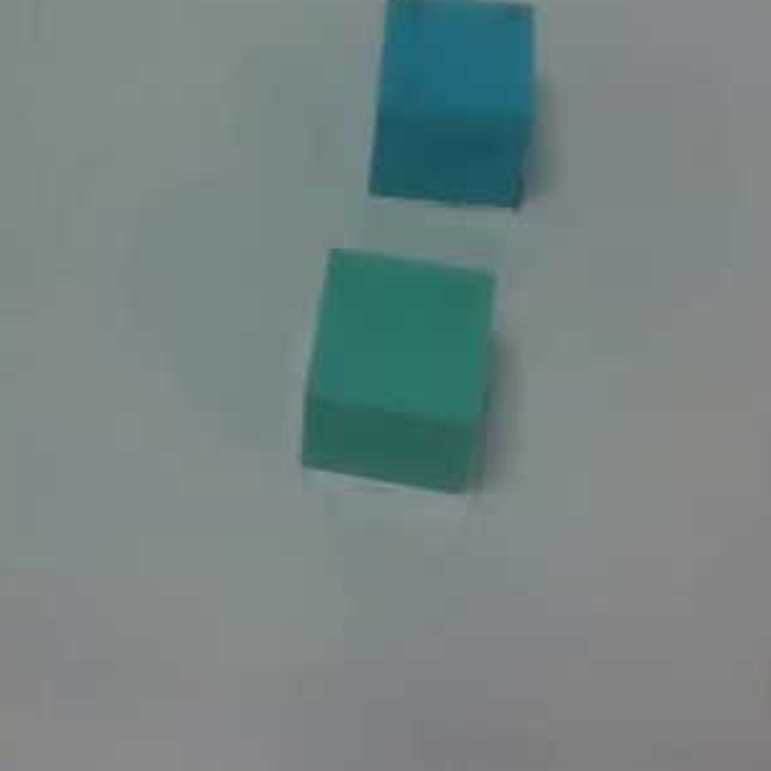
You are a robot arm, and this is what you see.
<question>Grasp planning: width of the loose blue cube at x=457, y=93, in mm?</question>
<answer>39mm</answer>
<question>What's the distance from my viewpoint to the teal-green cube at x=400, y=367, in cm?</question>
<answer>35.9cm</answer>
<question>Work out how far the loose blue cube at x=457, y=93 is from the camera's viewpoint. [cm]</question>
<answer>40.5cm</answer>
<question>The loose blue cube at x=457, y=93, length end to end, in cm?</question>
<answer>5.6cm</answer>
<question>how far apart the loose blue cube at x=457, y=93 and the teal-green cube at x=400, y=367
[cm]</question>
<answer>8.3cm</answer>
